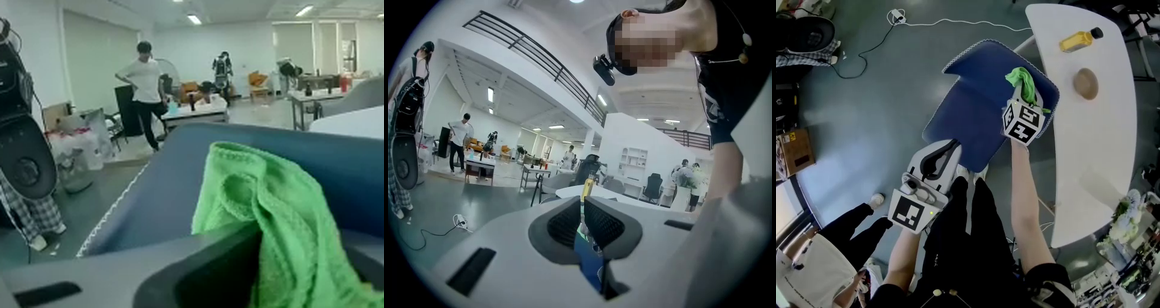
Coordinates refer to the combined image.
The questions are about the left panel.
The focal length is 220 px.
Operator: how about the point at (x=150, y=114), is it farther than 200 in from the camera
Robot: No
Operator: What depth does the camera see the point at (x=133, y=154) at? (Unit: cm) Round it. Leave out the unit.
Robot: 364
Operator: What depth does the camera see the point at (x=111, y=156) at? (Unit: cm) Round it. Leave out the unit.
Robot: 362
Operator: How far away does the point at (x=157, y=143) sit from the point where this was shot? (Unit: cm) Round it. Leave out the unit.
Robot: 353
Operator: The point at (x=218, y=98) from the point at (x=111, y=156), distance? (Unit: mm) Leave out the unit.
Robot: 2258
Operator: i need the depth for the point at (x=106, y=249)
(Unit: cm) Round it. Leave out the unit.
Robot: 23
